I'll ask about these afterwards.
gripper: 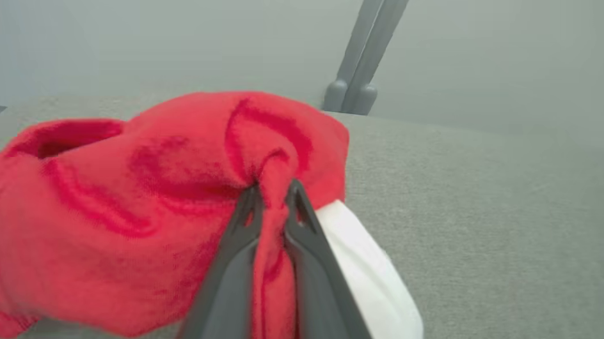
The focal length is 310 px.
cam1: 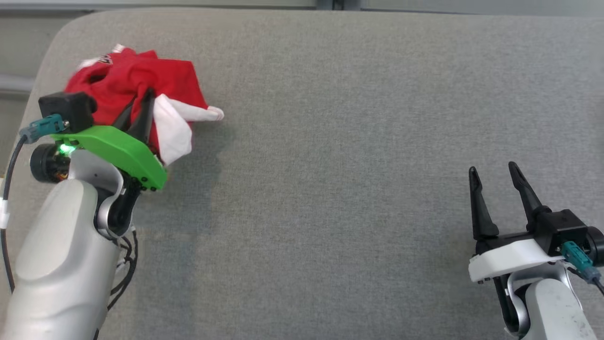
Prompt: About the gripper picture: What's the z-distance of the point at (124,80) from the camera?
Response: 595 mm

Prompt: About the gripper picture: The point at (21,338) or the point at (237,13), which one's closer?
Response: the point at (21,338)

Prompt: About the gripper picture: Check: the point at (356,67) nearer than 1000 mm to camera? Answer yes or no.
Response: yes

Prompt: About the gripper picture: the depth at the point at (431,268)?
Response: 237 mm

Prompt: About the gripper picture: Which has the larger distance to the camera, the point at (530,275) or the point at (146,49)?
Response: the point at (146,49)

